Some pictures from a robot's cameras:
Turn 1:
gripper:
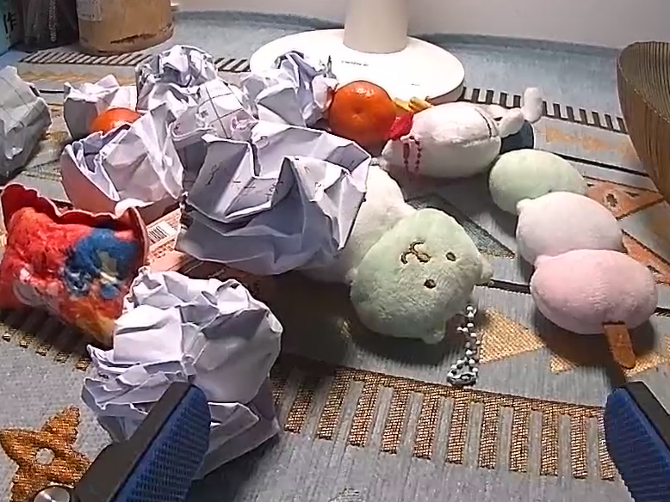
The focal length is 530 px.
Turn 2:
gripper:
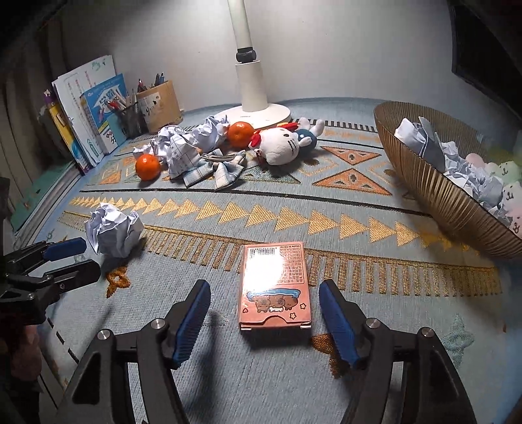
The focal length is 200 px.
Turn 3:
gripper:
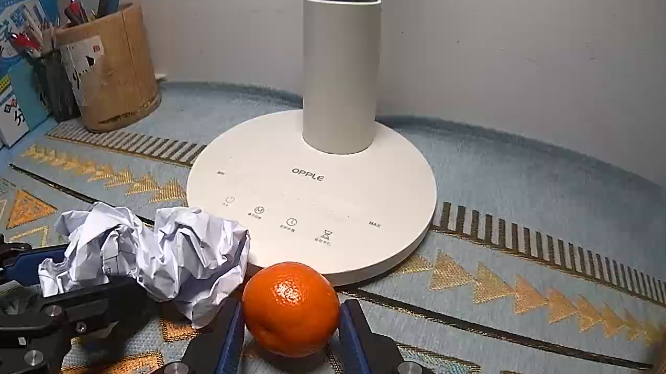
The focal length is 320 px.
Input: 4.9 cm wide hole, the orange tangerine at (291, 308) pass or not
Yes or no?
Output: Yes.
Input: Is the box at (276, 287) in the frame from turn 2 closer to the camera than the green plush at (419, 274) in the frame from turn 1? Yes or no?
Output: Yes.
